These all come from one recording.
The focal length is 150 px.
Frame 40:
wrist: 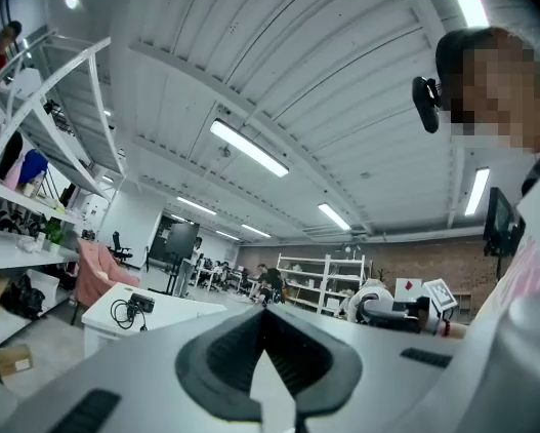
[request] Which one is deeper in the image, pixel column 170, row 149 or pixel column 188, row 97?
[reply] Pixel column 170, row 149
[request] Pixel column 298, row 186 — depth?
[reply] About 3.06 m
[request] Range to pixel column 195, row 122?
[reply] About 2.02 m
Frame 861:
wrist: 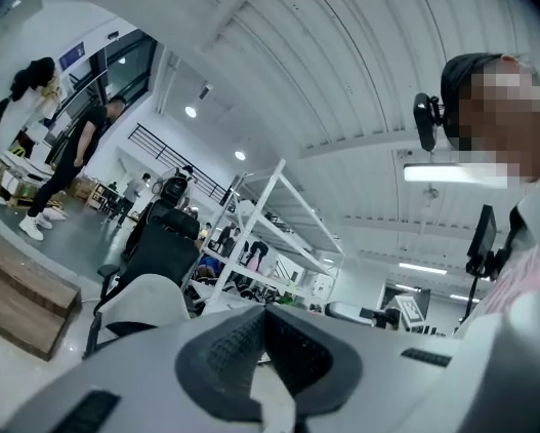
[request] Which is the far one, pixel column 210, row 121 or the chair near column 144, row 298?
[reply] Pixel column 210, row 121
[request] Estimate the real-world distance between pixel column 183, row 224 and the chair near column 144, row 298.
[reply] About 0.72 m
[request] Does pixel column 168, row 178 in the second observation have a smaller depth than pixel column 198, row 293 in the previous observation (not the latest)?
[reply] Yep
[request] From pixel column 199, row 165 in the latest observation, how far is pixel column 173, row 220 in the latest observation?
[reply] About 6.29 m
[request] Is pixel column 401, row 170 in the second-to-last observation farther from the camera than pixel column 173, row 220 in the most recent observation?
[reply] Yep
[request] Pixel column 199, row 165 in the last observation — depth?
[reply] About 6.47 m
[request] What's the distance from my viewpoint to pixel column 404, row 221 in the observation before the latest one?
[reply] About 3.09 m
